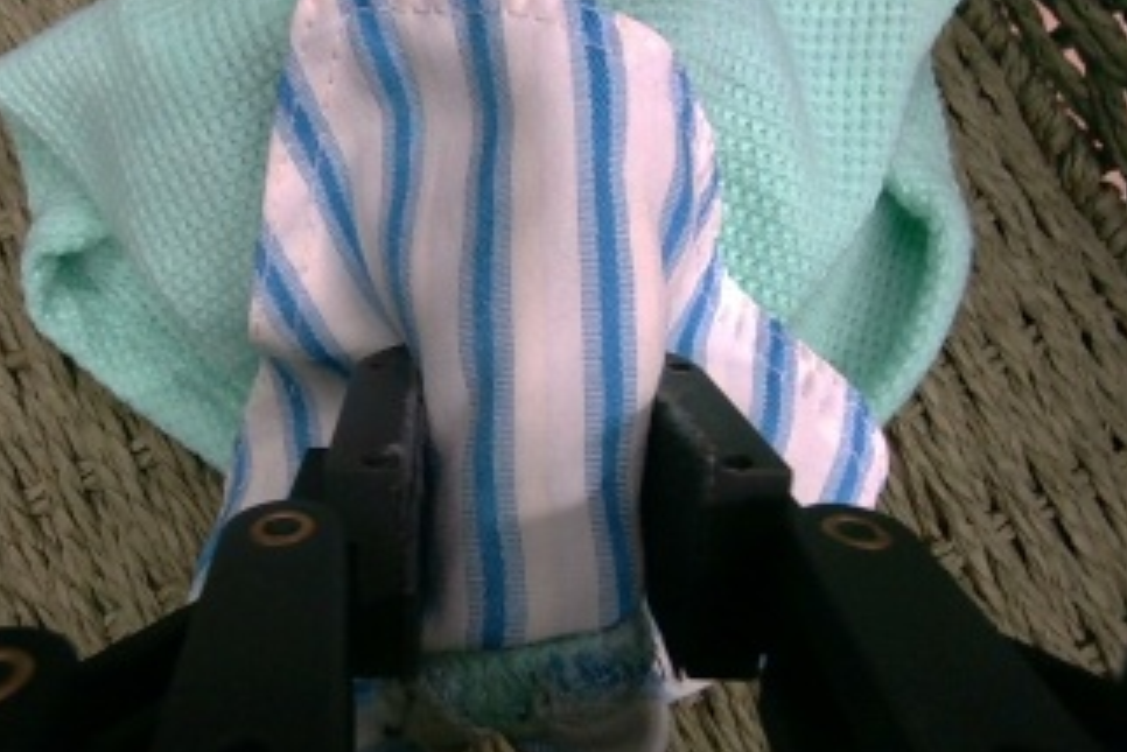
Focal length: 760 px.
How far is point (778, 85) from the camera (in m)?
0.102
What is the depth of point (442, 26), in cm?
8.8
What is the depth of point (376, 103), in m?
0.093
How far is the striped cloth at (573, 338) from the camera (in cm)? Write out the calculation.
Real span ≈ 7.0 cm
Edges: (536, 640), (613, 16)
Apparent span = √((613 - 536)² + (640 - 16)²) = 629 px
Depth = focal length × real span / apparent span = 760 × 7.0 / 629 = 8.5 cm
